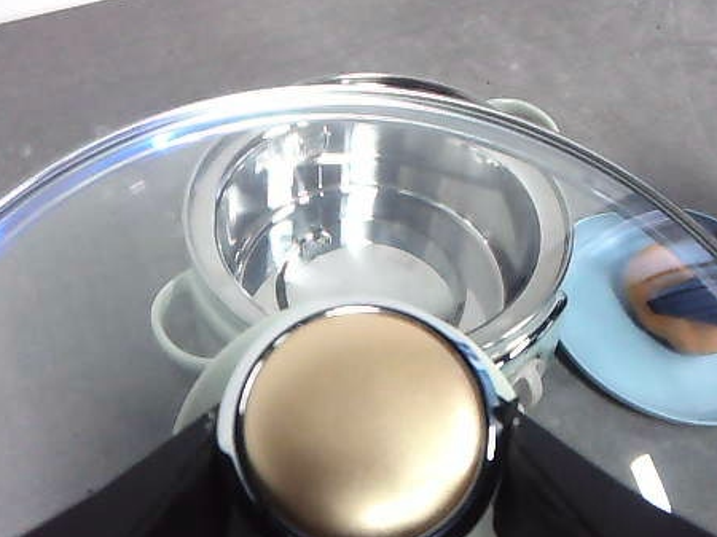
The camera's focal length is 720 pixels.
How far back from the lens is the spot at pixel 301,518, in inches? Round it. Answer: 4
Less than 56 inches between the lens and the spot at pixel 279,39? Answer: yep
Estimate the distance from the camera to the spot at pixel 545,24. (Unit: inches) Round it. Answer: 31
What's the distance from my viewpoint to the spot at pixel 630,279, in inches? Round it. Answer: 22
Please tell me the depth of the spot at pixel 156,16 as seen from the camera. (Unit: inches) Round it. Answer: 31
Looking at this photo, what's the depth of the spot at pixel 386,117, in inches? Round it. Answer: 8
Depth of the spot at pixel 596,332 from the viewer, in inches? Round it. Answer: 21
